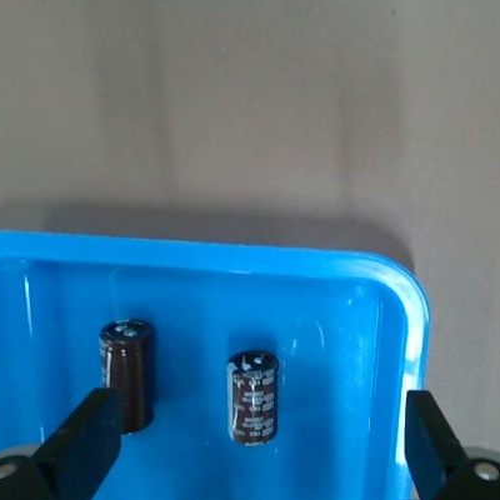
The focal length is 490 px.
Give the true size of the dark brown capacitor at x=126, y=339 along its longest axis. Answer: My estimate is 2.6 inches.
Planning a pinch grasp on the dark brown capacitor at x=126, y=339: how wide is it? Answer: I'd estimate 1.1 inches.
